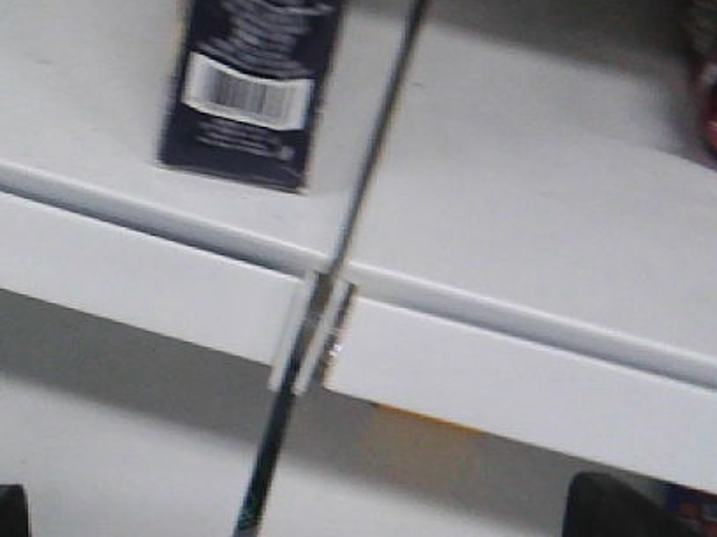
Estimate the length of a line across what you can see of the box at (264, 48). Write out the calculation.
Actual span ≈ 3.6 cm
Endpoints: (185, 31), (329, 63)
Span in the image = √((329 − 185)² + (63 − 31)²) = 148 px
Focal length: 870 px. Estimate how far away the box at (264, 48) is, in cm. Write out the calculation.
Depth = focal length × actual span ÷ span in the image = 870 × 3.6 ÷ 148 = 21.2 cm
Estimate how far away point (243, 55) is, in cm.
21.5
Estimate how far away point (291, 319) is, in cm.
23.8
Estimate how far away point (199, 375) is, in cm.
57.9
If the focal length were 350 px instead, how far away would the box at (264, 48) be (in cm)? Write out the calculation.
Depth = focal length × actual span ÷ span in the image = 350 × 3.6 ÷ 148 = 8.5 cm
